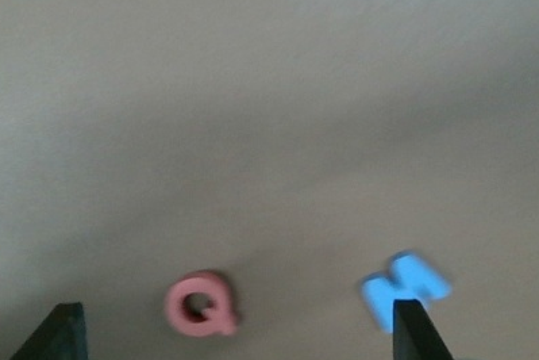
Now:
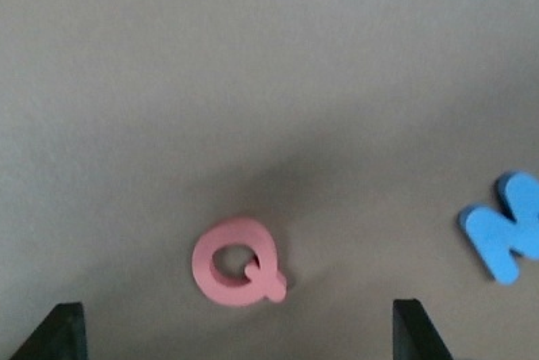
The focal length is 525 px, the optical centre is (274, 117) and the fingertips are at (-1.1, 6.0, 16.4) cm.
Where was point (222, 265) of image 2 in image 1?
[188, 307]
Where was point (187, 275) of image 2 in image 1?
[160, 307]
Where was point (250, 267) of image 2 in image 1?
[210, 309]
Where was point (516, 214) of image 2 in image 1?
[405, 283]
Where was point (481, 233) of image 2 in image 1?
[376, 296]
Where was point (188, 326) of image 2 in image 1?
[157, 350]
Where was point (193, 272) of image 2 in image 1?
[165, 308]
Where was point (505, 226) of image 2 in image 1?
[396, 292]
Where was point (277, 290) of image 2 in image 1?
[228, 326]
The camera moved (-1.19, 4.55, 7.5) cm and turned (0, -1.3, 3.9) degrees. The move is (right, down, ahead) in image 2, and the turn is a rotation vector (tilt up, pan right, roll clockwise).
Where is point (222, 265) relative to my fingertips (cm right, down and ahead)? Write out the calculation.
Match in image 1: (188, 307)
Lens distortion: small
With the camera's turn undone = (188, 307) rotated by (0, 1.3, -3.9) degrees = (213, 311)
Disparity in y = 311 - 265 = 46 px
Pixels from centre = 311 - 117 = 194 px
Depth = (focal length * move down - pixels from centre * move ahead) / disparity = (525 * 4.55 - 194 * 7.5) / 46 = (2388.75 - 1455) / 46 = 933.75 / 46 = 20.3 cm
Right of the camera = (x - centre x) * depth / focal length = (222 - 274) * 20.3 / 525 = -2.0 cm
Down from the camera = (y - centre y) * depth / focal length = (265 - 117) * 20.3 / 525 = 5.7 cm
From the fingertips = (right, down, depth) - fingertips = (-2.0, 5.7, 20.3) - (-1.1, 6.0, 16.4) = (-0.9, -0.3, 3.9) cm
Is that point where the fingertips would close? no
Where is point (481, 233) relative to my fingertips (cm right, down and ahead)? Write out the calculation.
Match in image 1: (376, 296)
Lens distortion: small
With the camera's turn undone = (376, 296) rotated by (0, 1.3, -3.9) degrees = (400, 289)
Disparity in x = 400 - 481 = -81 px
Pixels from centre = 400 - 274 = 126 px
Depth = (focal length * move right - pixels from centre * move ahead) / disparity = (525 * (-1.19) - 126 * 7.5) / (-81) = (-624.75 - 945) / (-81) = -1569.75 / (-81) = 19.4 cm
Right of the camera = (x - centre x) * depth / focal length = (481 - 274) * 19.4 / 525 = 7.6 cm
Down from the camera = (y - centre y) * depth / focal length = (233 - 117) * 19.4 / 525 = 4.3 cm
From the fingertips = (right, down, depth) - fingertips = (7.6, 4.3, 19.4) - (-1.1, 6.0, 16.4) = (8.7, -1.7, 3.0) cm
Is that point where the fingertips would close? no
